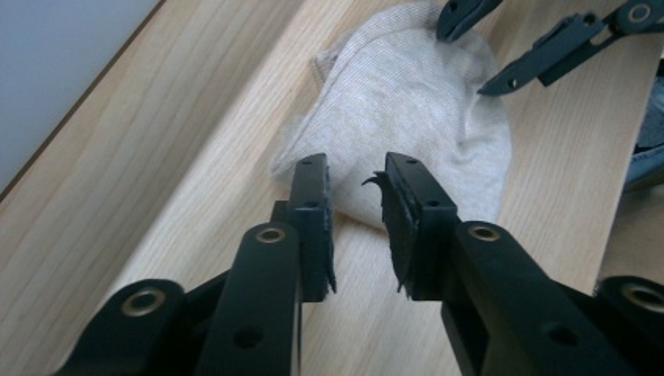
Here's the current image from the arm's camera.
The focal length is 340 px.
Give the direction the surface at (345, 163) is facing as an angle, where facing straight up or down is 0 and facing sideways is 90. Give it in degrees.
approx. 30°
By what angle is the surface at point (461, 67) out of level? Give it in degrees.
approx. 16°
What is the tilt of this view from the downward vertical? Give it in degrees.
approx. 16°
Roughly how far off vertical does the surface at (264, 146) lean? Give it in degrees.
approx. 90°
